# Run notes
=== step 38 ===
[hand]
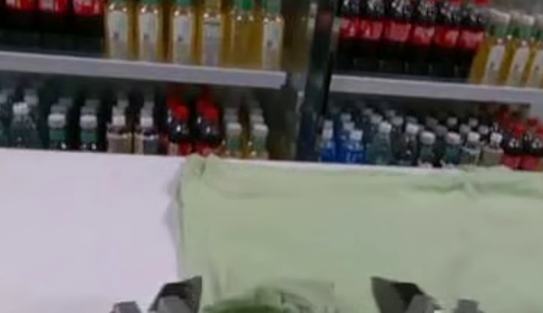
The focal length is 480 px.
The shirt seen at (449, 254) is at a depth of 0.400 metres.
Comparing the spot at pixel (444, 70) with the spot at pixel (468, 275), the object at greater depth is the spot at pixel (444, 70).
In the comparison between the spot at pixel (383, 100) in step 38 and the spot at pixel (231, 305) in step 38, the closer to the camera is the spot at pixel (231, 305) in step 38.
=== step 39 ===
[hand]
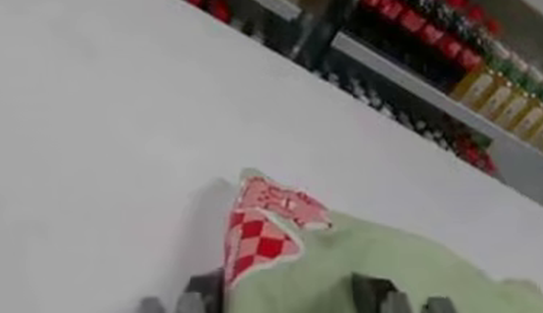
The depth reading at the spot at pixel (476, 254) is 0.462 metres.
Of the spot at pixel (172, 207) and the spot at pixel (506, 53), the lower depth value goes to the spot at pixel (172, 207).
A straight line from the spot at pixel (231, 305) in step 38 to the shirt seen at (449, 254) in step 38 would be 0.204 metres long.
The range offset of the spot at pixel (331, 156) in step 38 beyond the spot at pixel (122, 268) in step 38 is 0.985 metres.
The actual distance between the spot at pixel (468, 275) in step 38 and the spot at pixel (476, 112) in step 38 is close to 1.326 metres.
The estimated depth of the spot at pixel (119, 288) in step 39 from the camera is 0.210 metres.
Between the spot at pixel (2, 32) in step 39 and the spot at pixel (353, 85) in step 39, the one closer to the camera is the spot at pixel (2, 32) in step 39.
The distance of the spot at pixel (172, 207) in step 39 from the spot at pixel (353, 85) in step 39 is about 1.279 metres.
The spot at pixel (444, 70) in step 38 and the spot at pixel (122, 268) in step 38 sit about 1.198 metres from each other.
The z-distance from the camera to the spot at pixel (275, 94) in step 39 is 0.478 metres.
